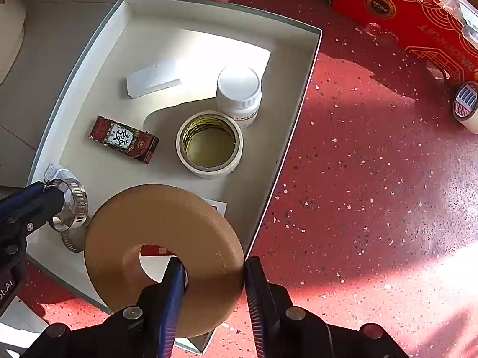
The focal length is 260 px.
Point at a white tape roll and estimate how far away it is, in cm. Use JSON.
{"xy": [208, 143], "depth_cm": 21.1}
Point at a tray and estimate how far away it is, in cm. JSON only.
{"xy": [145, 30], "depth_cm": 22.7}
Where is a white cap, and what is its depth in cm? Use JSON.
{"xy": [238, 85], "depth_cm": 15.4}
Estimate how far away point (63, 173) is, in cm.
21.1
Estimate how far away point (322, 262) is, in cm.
20.2
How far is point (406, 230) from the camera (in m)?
0.192
